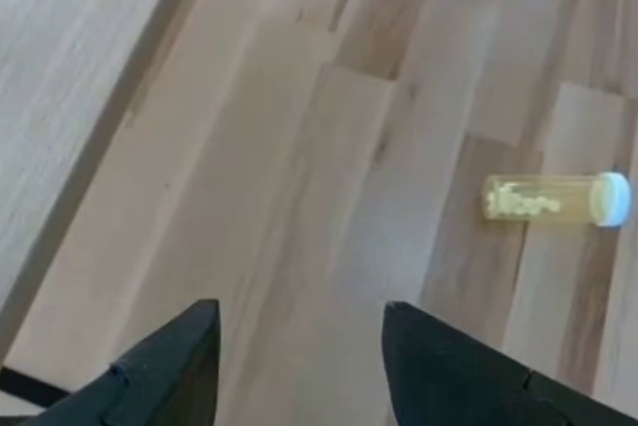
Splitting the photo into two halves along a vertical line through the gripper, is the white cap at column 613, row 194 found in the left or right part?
Right
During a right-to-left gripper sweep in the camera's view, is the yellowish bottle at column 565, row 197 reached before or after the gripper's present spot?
Before
